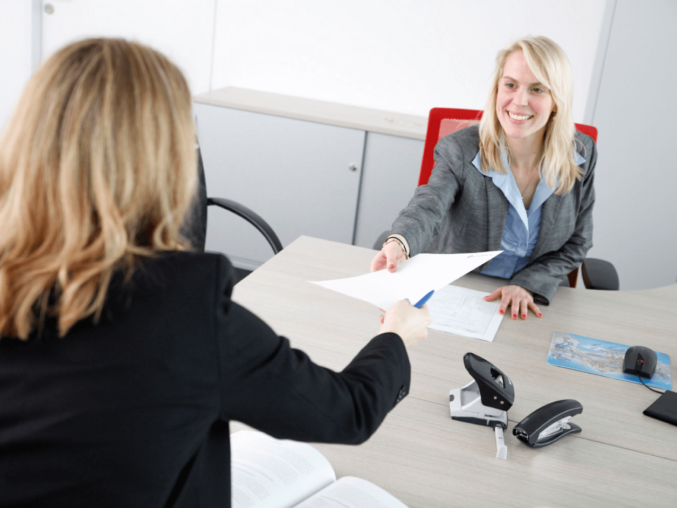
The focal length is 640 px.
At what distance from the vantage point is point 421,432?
1.13 metres

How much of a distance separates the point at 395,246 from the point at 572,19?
7.30ft

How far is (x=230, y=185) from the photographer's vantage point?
322cm

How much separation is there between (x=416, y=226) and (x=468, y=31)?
1.96 m

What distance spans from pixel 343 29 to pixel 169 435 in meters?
3.01

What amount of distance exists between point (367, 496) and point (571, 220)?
48.4 inches

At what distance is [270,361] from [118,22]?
3.42 meters

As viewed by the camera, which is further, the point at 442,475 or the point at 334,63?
the point at 334,63

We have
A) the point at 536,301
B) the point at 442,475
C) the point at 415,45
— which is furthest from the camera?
the point at 415,45

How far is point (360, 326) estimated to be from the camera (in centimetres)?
149

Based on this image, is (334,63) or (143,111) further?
(334,63)

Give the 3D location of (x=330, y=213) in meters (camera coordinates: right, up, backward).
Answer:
(-0.04, 0.20, -3.16)

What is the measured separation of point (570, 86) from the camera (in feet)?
6.06

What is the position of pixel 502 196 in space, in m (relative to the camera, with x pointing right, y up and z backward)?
(0.47, 0.17, -1.86)

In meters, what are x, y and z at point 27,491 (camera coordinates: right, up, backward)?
(-0.33, -0.25, -0.66)

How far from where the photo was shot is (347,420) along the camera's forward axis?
0.79 meters

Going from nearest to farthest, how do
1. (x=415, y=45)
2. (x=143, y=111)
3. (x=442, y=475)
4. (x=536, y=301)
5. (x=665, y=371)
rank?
(x=143, y=111) < (x=442, y=475) < (x=665, y=371) < (x=536, y=301) < (x=415, y=45)

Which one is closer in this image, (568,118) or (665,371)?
(665,371)

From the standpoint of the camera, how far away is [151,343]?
25.3 inches

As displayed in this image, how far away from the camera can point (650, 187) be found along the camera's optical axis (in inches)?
124

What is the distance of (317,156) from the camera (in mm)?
3073

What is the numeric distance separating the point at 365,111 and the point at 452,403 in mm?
2389

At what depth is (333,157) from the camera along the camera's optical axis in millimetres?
3063
